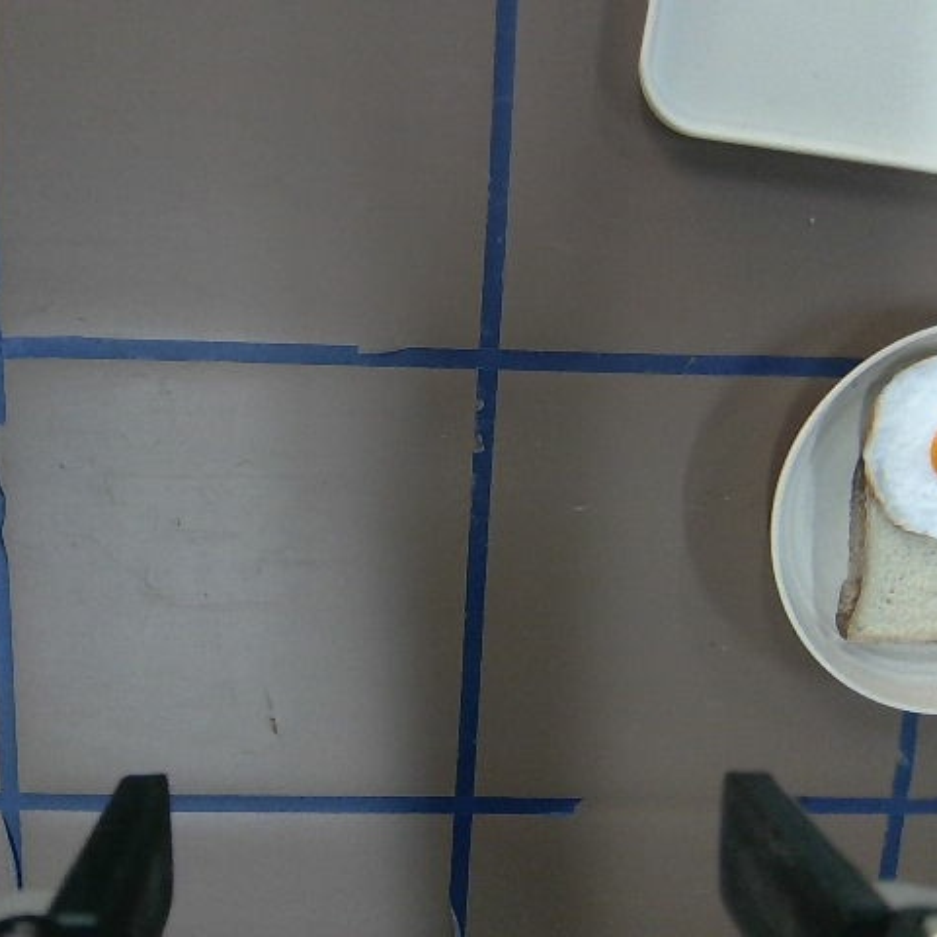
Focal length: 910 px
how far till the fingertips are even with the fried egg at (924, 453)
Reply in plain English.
280 mm or so.
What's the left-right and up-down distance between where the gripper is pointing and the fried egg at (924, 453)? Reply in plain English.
252 mm to the right and 35 mm up.
